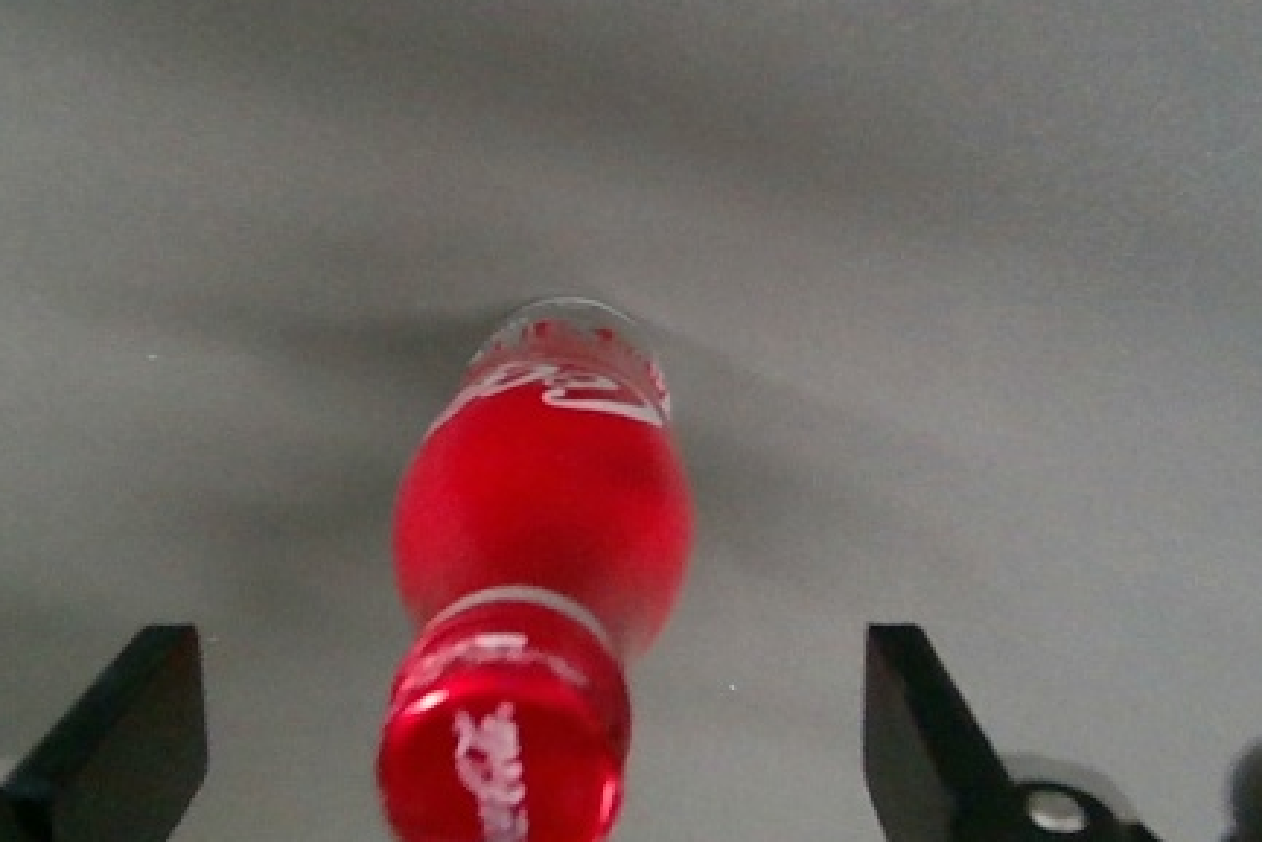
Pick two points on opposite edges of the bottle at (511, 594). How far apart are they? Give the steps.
Physical size: about 4.3 cm
Edges: (402, 588), (675, 605)
Apparent size = sqrt((675 - 402)^2 + (605 - 588)^2) = 274 px
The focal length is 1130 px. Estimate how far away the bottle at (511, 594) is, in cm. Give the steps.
Depth = focal length * physical size / apparent size = 1130 * 4.3 / 274 = 17.7 cm
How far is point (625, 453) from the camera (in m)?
0.178
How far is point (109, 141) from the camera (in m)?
0.292
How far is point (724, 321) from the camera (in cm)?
29.7
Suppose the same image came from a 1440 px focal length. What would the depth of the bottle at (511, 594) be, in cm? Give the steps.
Depth = focal length * physical size / apparent size = 1440 * 4.3 / 274 = 22.6 cm
